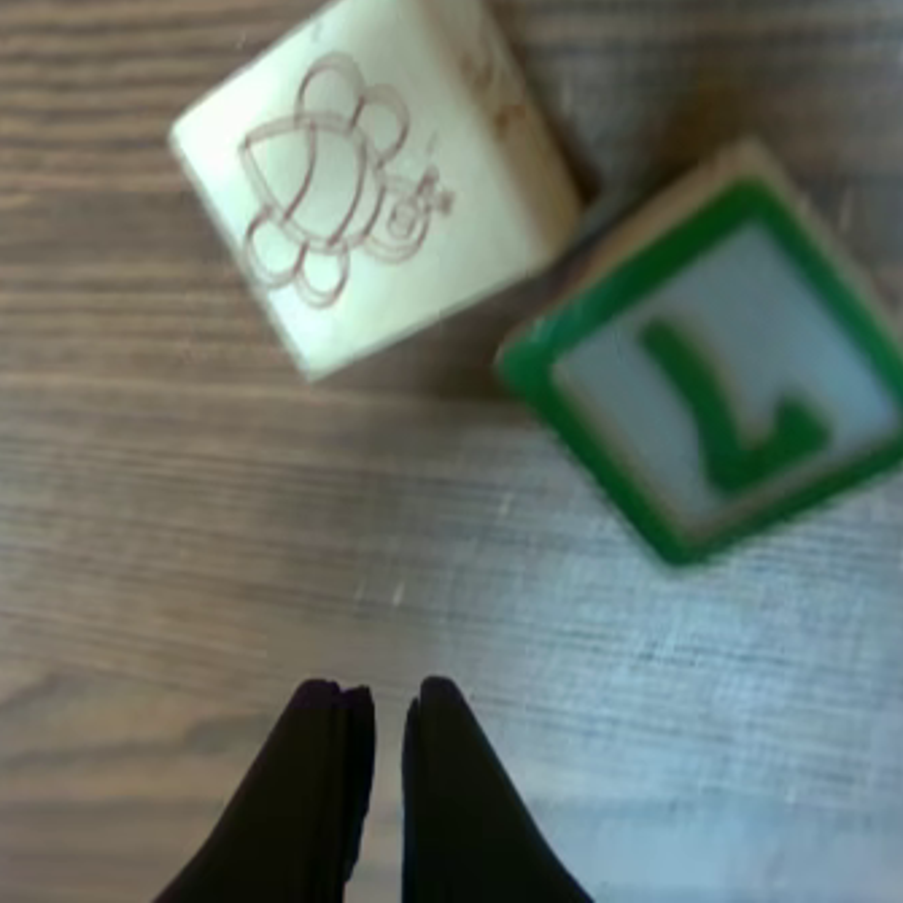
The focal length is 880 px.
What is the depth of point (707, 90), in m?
0.098
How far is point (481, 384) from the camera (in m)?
0.120
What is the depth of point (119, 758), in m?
0.178
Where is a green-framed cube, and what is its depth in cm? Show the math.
Location: (729, 351)
Opposite edges: (594, 481), (859, 273)
Span in the image = √((859 − 594)² + (481 − 273)²) = 337 px
Real span ≈ 2.9 cm
Depth = focal length × real span / span in the image = 880 × 2.9 / 337 = 7.6 cm
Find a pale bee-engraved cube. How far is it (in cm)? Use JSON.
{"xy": [376, 173], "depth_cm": 8.3}
